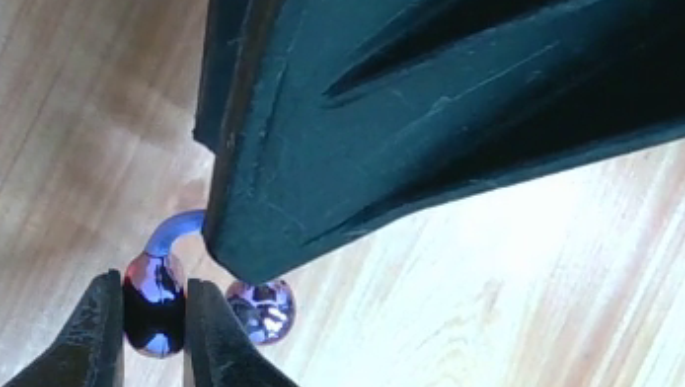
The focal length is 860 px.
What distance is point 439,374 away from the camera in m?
0.223

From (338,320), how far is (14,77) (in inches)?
3.70

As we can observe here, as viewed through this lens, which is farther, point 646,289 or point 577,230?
point 646,289

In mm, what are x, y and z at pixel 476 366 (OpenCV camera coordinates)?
(33, 44, 230)

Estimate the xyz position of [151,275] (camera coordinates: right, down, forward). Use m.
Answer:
(-0.032, 0.013, 0.138)

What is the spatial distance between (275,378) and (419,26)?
45 millimetres

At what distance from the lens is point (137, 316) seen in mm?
136

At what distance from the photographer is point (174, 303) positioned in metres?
0.137

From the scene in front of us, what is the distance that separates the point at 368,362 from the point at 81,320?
0.350 ft

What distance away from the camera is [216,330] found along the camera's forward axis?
0.372ft

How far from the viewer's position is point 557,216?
0.232 m

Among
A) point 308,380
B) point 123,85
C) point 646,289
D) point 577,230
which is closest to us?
point 123,85

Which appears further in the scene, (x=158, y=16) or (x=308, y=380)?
(x=308, y=380)

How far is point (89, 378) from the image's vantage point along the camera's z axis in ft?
0.305

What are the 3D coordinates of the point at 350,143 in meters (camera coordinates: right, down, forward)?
(0.000, -0.007, 0.115)

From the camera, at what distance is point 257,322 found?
146mm

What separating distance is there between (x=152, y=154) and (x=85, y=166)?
14 millimetres

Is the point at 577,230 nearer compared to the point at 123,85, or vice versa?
the point at 123,85

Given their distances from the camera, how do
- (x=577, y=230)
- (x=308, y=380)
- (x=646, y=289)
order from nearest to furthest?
(x=308, y=380) < (x=577, y=230) < (x=646, y=289)

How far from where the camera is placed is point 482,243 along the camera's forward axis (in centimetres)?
22.0

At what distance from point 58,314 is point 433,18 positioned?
96 mm

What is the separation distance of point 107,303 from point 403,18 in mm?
58

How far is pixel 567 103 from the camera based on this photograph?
11.6 centimetres
